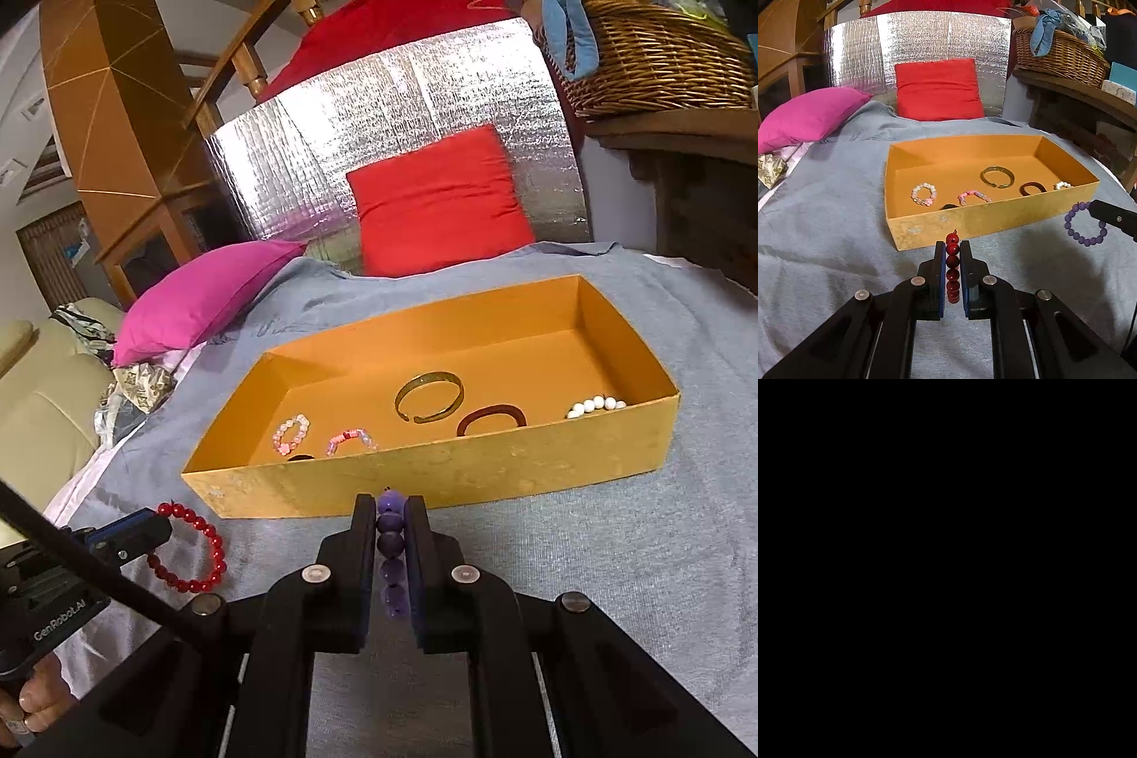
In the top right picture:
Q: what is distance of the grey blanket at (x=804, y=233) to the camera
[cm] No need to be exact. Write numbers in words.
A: twenty-three centimetres
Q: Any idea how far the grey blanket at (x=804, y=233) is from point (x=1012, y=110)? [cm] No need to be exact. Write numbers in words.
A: one hundred eighteen centimetres
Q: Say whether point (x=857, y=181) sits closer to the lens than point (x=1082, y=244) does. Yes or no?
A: no
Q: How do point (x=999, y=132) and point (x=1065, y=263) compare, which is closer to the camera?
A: point (x=1065, y=263)
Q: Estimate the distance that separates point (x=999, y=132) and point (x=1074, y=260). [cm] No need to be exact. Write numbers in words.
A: forty-eight centimetres
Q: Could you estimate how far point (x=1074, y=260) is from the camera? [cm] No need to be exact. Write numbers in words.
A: nineteen centimetres
